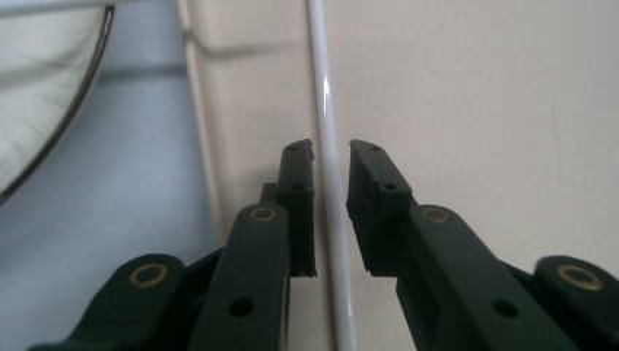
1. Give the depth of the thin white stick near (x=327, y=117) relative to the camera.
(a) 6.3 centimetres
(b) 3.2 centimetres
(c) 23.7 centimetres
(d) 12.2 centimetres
d
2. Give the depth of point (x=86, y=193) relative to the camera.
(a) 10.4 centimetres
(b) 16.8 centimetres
a
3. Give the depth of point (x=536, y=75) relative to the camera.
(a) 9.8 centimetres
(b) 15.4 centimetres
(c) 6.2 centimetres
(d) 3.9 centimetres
b
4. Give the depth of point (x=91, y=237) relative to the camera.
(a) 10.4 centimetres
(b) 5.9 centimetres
a
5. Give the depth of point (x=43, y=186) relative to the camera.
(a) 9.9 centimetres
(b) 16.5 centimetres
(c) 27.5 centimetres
a
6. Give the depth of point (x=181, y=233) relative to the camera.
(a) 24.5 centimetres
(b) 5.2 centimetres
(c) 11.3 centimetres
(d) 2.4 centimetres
c
